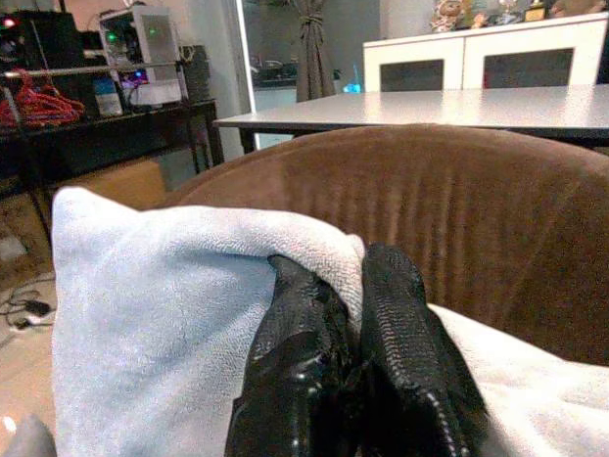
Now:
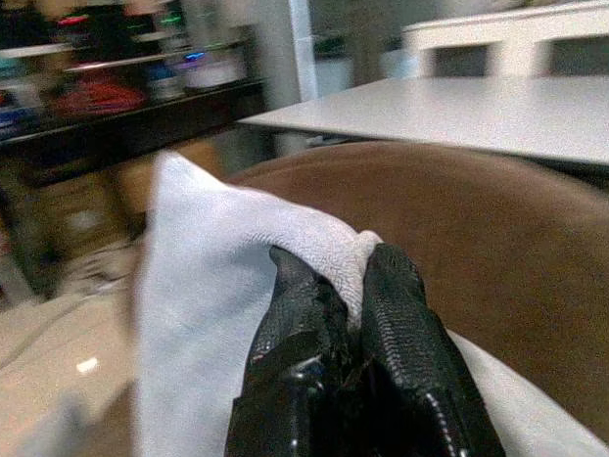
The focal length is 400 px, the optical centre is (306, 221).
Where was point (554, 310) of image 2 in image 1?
[581, 242]
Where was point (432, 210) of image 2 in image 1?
[441, 177]
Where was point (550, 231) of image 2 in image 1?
[561, 179]
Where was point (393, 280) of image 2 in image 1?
on the gripper
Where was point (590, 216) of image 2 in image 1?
[593, 164]
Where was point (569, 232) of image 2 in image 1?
[579, 177]
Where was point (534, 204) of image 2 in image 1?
[540, 159]
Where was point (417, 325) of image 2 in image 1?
on the gripper
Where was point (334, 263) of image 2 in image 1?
moved
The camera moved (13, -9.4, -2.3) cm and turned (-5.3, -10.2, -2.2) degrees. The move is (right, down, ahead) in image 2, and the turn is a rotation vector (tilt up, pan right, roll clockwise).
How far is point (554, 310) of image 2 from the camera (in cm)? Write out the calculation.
Match in image 1: (581, 242)
Lens distortion: small
Corrected for the turn = (581, 242) rotated by (5.3, 10.2, 2.2) degrees = (701, 219)
Shift in x = 701 - 554 = 147 px
Pixels from centre = 701 - 306 = 395 px
Depth = (focal length * move right - pixels from centre * move ahead) / shift = (400 * 13 - 395 * (-2.3)) / 147 = (5200 - (-908.5)) / 147 = 6108.5 / 147 = 41.6 cm
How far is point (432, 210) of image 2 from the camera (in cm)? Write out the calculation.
Match in image 1: (441, 177)
Lens distortion: small
Corrected for the turn = (441, 177) rotated by (5.3, 10.2, 2.2) degrees = (532, 141)
Shift in x = 532 - 432 = 100 px
Pixels from centre = 532 - 306 = 226 px
Depth = (focal length * move right - pixels from centre * move ahead) / shift = (400 * 13 - 226 * (-2.3)) / 100 = (5200 - (-519.8)) / 100 = 5719.8 / 100 = 57.2 cm
